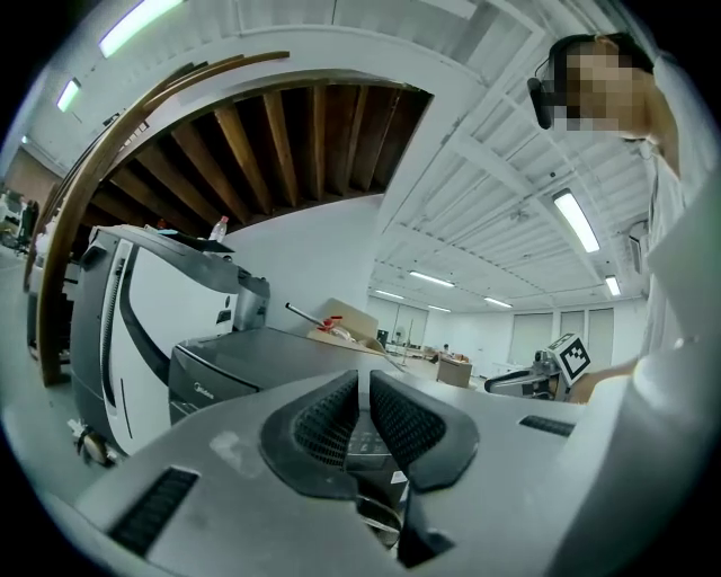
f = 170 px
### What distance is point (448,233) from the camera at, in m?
2.43

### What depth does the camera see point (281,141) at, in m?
0.86

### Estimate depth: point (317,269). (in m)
1.67

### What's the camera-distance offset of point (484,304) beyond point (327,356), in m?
3.88

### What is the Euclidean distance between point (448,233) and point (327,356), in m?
2.63

